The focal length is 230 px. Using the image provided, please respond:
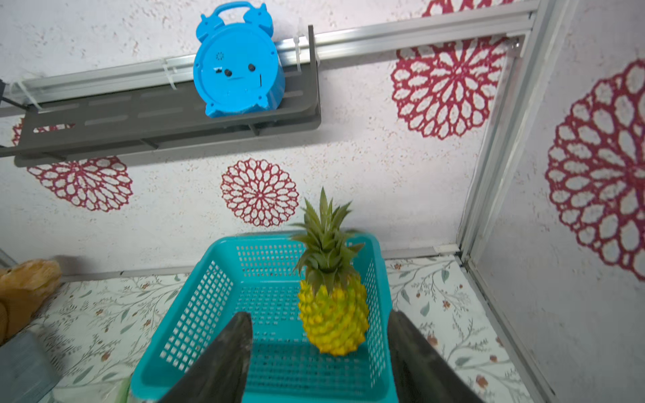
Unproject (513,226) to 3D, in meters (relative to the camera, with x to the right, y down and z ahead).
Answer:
(0.349, 0.050, 0.406)

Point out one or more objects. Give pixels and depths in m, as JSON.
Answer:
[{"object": "yellow pineapple", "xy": [333, 324], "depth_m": 0.320}, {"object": "basket", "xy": [196, 314], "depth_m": 0.407}]

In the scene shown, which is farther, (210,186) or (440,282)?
(210,186)

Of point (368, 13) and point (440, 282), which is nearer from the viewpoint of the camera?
point (368, 13)

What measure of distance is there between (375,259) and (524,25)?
371mm

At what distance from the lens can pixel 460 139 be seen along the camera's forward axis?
1.376 ft

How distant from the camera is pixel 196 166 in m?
0.466

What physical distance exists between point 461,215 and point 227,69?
52.7 centimetres

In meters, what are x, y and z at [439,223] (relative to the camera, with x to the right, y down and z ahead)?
(0.278, 0.056, 0.525)

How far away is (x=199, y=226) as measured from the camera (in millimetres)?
555

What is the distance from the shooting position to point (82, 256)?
610 millimetres

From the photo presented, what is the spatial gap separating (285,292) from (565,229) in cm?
47.8

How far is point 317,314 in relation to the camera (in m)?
0.321

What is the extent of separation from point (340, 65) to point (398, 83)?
10.0cm

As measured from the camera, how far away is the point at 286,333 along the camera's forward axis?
42.3 centimetres

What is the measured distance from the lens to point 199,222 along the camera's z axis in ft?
1.799

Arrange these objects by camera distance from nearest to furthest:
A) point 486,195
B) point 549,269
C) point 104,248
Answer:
point 549,269 → point 486,195 → point 104,248

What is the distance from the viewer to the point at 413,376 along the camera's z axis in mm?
75
